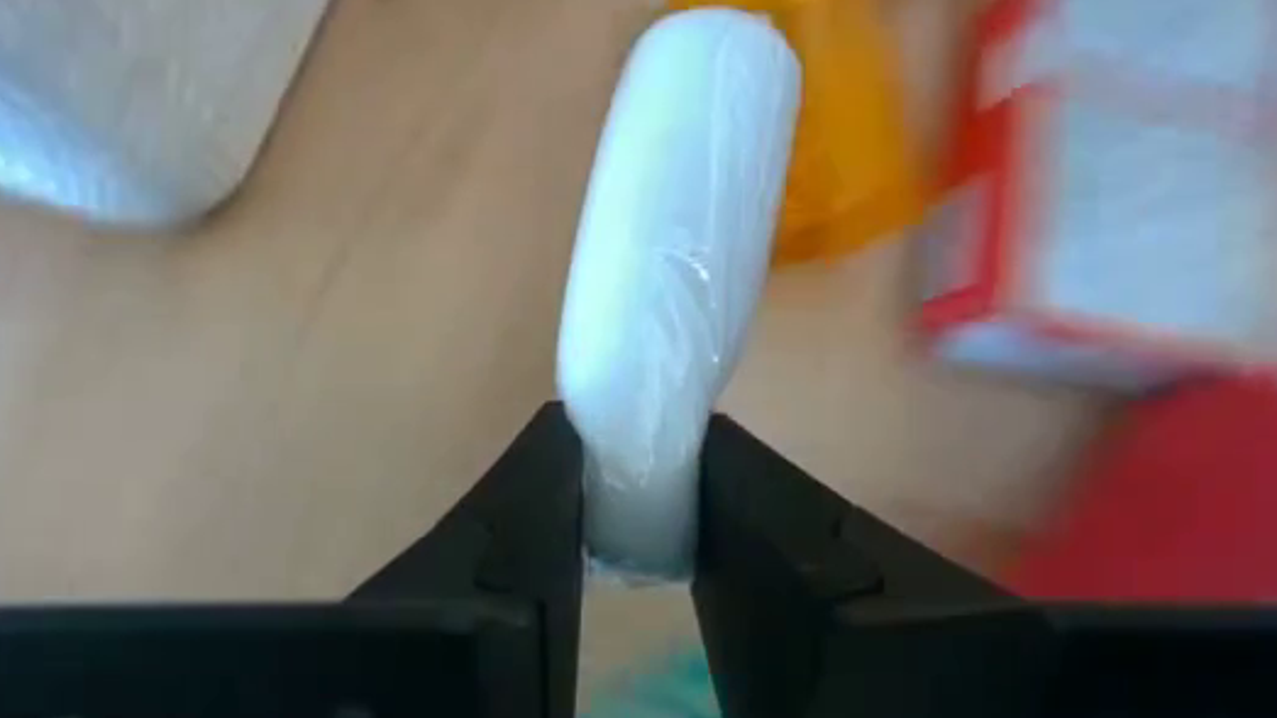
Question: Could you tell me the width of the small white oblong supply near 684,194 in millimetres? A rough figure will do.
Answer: 23 millimeters

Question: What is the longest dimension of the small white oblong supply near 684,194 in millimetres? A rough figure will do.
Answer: 73 millimeters

